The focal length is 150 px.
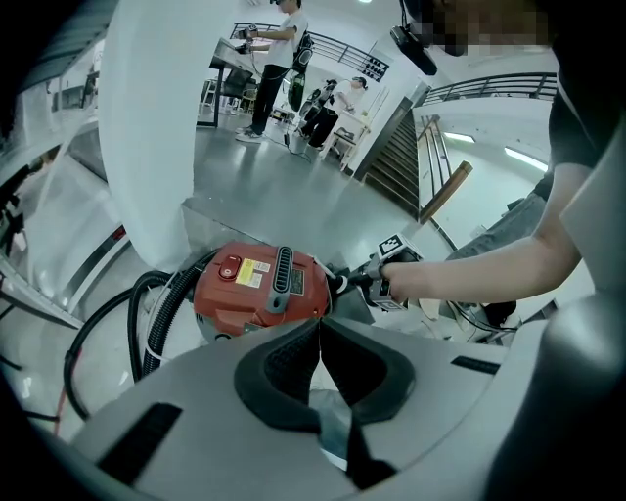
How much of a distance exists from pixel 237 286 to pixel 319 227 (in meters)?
0.576

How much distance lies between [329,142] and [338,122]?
0.408 meters

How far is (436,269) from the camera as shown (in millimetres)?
216

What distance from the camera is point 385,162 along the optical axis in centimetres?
217.8

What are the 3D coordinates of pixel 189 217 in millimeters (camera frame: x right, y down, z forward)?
(-501, -124, 480)

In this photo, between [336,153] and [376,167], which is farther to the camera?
[336,153]

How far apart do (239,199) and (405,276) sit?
27.92 inches

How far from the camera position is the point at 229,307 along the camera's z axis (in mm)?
224

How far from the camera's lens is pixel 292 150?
163.7 centimetres

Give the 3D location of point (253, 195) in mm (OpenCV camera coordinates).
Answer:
(-313, -274, 702)

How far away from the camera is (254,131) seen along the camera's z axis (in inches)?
49.25

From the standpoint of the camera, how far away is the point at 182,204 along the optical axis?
1.472 ft

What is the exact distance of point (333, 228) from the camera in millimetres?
825

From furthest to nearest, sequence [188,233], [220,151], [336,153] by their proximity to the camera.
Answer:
[336,153] > [220,151] > [188,233]

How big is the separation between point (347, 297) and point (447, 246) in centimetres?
327.8

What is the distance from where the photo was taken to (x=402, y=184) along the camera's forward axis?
2214 millimetres

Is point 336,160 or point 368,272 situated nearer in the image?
point 368,272

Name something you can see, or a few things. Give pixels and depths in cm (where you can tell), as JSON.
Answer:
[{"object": "black ribbed hose", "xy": [168, 315]}, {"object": "red vacuum cleaner", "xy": [258, 290], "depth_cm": 25.0}, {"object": "white pillar", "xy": [147, 128]}, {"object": "staircase", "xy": [401, 146], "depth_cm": 244.3}]
